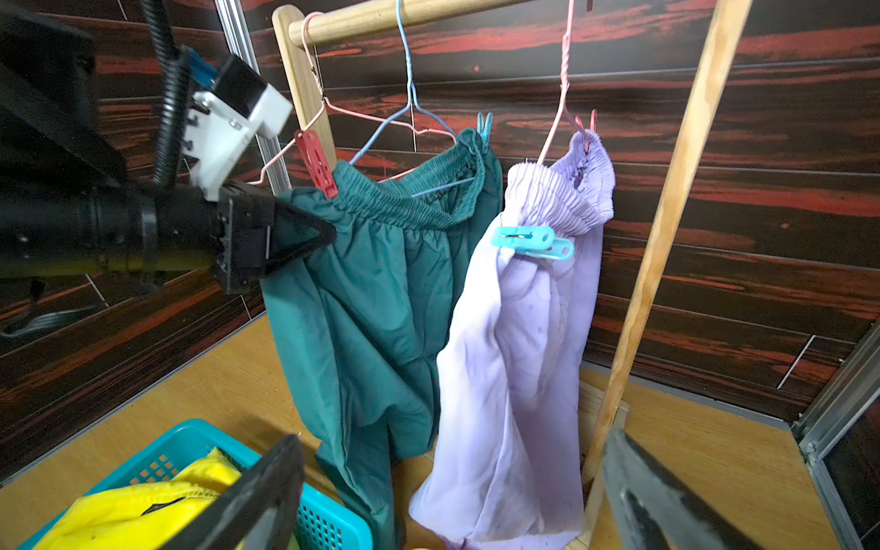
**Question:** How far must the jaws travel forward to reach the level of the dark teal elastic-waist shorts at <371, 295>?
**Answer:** 22.2 cm.

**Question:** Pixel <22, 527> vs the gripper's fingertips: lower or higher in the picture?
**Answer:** Lower.

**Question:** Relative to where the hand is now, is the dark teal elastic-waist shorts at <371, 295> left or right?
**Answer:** Left.

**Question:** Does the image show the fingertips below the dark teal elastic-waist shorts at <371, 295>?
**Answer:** Yes.

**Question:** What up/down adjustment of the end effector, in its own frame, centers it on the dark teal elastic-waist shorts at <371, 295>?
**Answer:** 8.0 cm down.

